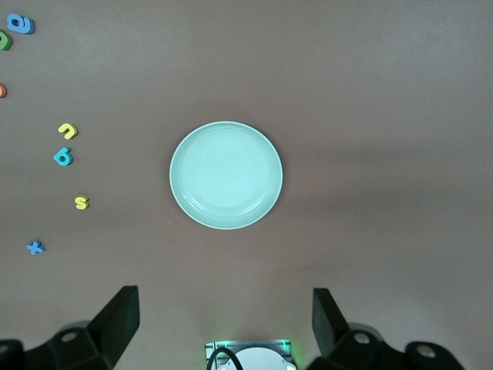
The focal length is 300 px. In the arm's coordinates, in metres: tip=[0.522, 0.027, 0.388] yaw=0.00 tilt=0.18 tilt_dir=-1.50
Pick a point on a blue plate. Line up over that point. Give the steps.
Blue plate: pixel (225, 169)
Spot straight below the gripper: (236, 155)
Offset right in the image ≈ -0.022 m
Offset up in the image ≈ -0.025 m
Image right, in the arm's axes = (cos(yaw), sin(yaw)) = (cos(0.00), sin(0.00)) = (1.000, 0.000)
Image up, in the arm's axes = (-sin(yaw), cos(yaw)) = (0.000, 1.000)
Move = offset right · image right + offset up · image up = -0.022 · (1.000, 0.000) + (-0.025) · (0.000, 1.000) = (-0.022, -0.025) m
Target = tip + move = (0.522, 0.027) + (-0.022, -0.025) = (0.500, 0.002) m
Distance to move = √((-0.022)² + (-0.025)²) = 0.033 m
Lined up before moving (within 0.02 m)? 0.033 ≥ 0.02, so no
